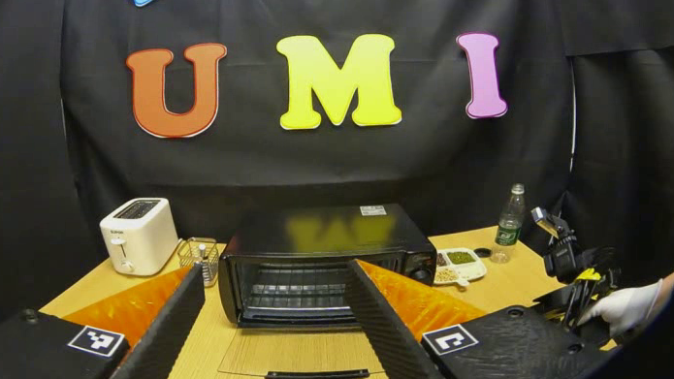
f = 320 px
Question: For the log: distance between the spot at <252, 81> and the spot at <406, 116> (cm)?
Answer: 41.4cm

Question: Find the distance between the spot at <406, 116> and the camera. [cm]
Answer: 77.9cm

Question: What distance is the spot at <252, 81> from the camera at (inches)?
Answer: 28.1in

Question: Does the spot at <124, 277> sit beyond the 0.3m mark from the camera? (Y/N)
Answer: Y

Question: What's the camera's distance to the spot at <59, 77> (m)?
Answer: 0.557m

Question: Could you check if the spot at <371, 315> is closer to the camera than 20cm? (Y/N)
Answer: Y

